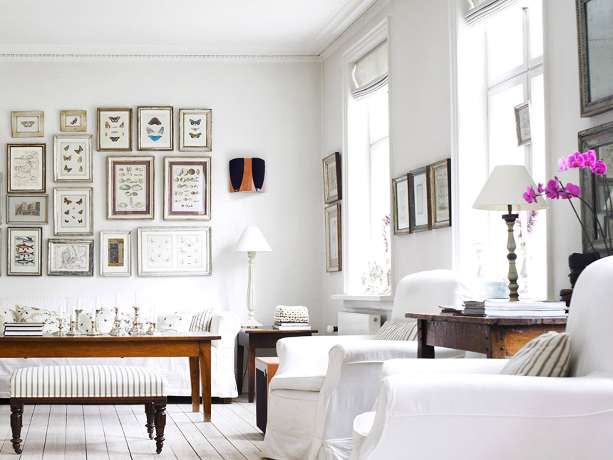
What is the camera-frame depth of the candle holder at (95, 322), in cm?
518.0
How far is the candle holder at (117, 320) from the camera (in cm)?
515.6
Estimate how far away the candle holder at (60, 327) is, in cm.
506.2
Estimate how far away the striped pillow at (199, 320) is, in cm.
647.7
